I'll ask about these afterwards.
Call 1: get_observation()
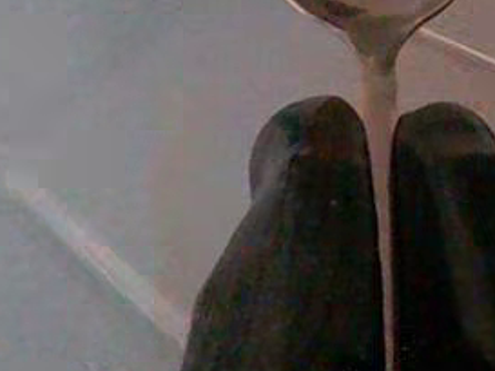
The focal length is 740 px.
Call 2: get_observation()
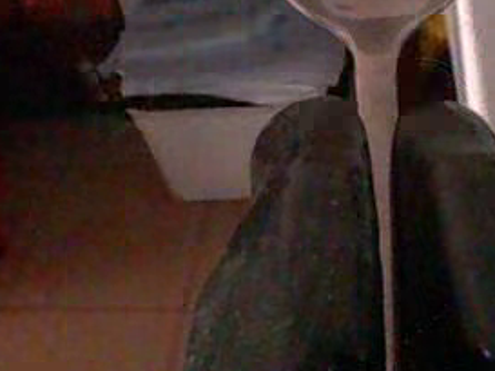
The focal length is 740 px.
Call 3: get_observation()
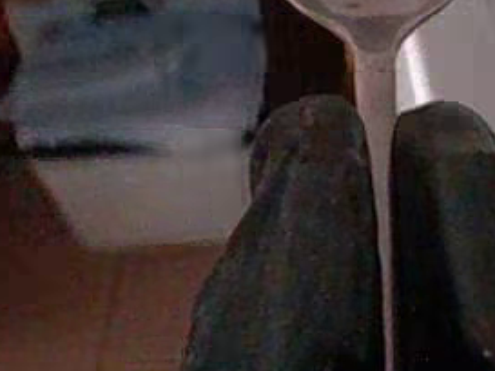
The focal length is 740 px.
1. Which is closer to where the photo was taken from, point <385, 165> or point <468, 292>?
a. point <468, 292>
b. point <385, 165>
a.
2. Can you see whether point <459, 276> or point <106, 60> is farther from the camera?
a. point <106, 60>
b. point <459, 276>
a.
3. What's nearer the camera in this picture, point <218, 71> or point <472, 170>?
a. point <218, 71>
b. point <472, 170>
b.
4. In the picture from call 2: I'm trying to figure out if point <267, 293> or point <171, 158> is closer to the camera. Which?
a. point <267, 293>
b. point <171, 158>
a.
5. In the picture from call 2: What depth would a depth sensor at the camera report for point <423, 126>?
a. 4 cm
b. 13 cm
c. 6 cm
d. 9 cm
d.
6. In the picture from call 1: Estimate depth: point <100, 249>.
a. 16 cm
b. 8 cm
a.
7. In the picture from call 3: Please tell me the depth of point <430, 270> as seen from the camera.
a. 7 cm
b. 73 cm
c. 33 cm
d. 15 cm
a.
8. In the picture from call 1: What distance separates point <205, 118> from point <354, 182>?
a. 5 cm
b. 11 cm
b.
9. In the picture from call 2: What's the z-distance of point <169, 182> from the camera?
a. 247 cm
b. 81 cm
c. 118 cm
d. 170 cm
c.
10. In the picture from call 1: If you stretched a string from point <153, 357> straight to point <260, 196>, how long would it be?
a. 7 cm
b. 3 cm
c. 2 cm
a.
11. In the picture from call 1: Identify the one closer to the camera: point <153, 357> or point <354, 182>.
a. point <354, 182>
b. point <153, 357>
a.
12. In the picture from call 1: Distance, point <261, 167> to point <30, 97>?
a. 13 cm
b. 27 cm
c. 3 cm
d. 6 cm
a.
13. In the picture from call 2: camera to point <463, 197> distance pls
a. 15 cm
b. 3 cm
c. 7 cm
c.
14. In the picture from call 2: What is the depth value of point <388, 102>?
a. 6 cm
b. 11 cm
b.
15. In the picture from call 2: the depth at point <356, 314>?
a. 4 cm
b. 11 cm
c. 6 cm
c.
